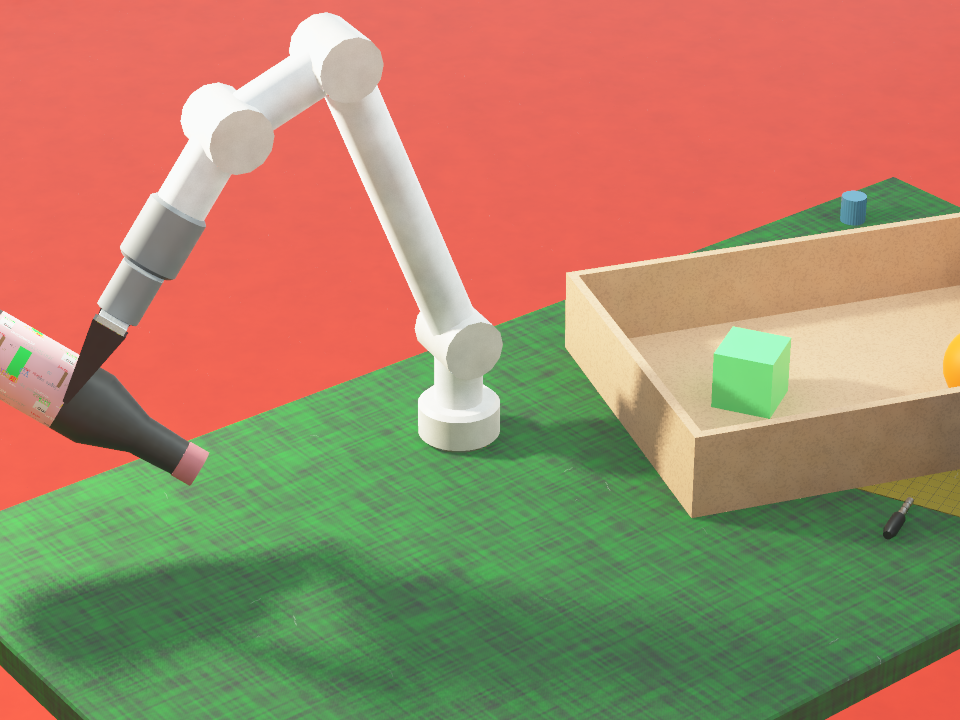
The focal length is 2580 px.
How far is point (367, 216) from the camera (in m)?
3.986
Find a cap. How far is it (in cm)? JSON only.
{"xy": [853, 208], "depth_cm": 252.4}
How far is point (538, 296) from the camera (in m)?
3.753
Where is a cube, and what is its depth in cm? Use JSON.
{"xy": [751, 372], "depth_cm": 218.4}
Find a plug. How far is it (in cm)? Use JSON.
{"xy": [897, 520], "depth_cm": 204.5}
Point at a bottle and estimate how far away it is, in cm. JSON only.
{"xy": [91, 409], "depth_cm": 195.8}
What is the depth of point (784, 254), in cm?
233.4
